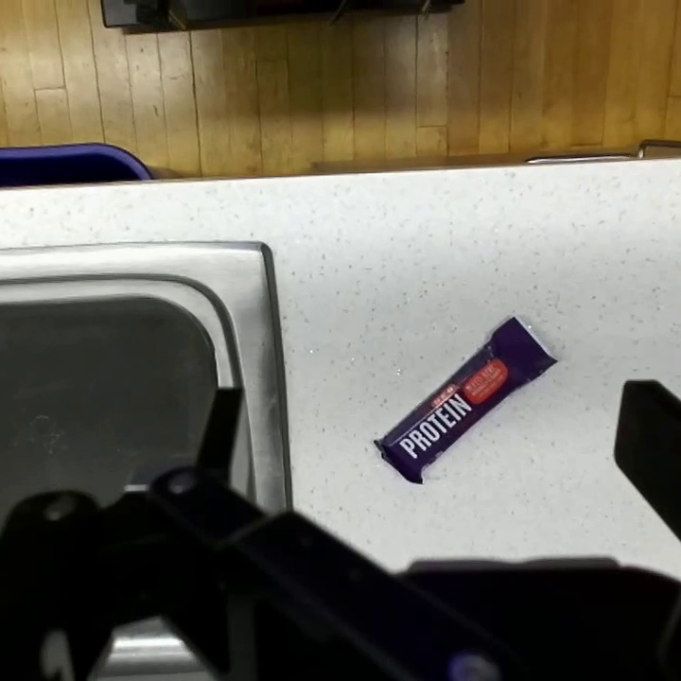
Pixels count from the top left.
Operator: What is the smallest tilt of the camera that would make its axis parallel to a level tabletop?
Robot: around 73°
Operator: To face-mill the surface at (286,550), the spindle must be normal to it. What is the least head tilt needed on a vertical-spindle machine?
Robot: around 89°
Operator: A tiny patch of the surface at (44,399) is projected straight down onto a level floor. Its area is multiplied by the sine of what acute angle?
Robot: around 88°
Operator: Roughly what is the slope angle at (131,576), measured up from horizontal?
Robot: around 21°
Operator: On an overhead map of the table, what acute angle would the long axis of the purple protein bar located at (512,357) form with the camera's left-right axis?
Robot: around 45°
